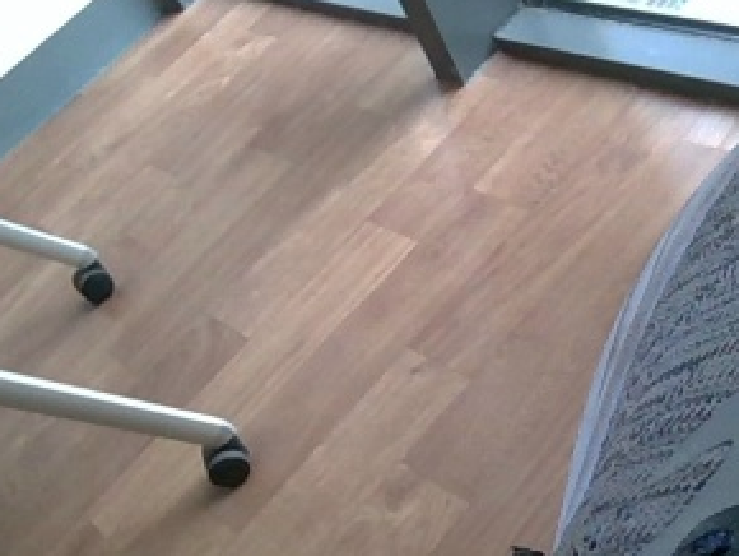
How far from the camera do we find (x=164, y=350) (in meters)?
1.408

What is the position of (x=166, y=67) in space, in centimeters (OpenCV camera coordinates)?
(-38.3, -39.8, 203.0)

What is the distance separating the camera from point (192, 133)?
1800 millimetres

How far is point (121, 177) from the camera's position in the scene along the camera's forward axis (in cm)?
180.8

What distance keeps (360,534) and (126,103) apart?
1.213m

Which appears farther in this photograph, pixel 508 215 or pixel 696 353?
pixel 508 215

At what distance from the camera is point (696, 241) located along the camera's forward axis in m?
0.141

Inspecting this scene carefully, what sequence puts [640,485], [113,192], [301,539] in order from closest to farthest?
[640,485]
[301,539]
[113,192]

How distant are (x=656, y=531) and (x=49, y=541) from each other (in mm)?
1259

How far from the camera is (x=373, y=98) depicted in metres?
1.621

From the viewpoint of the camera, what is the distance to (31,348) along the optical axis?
155.2cm

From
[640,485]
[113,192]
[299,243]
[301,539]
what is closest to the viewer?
[640,485]

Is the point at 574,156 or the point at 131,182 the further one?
the point at 131,182

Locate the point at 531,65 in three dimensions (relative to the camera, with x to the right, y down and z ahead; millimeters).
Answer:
(238, -309, 1500)

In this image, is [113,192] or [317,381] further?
[113,192]

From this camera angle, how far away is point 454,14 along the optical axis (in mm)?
1487

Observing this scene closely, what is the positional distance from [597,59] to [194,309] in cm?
64.9

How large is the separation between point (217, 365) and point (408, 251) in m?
0.287

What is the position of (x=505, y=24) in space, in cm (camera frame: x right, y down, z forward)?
(20.6, -37.6, 154.0)

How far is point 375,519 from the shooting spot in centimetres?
104.3

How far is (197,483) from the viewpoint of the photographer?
3.932ft

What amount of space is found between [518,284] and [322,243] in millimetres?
332

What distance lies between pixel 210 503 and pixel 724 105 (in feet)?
2.577
